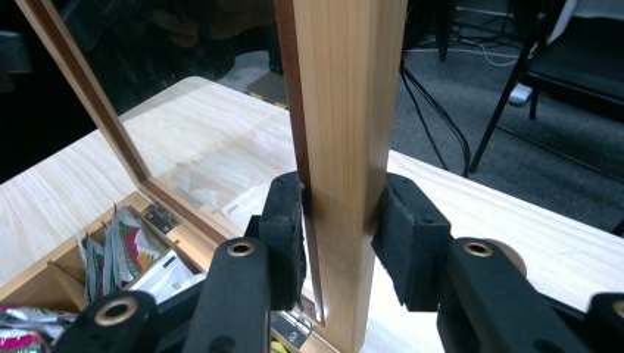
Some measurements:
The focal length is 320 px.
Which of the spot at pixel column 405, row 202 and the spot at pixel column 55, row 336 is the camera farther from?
the spot at pixel column 55, row 336
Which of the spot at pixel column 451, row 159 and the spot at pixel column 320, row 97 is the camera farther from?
the spot at pixel column 451, row 159
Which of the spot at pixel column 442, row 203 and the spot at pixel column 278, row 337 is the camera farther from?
the spot at pixel column 442, row 203
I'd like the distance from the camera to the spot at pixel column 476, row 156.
112.9 centimetres
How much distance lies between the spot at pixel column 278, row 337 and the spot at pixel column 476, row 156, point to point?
112.4 centimetres
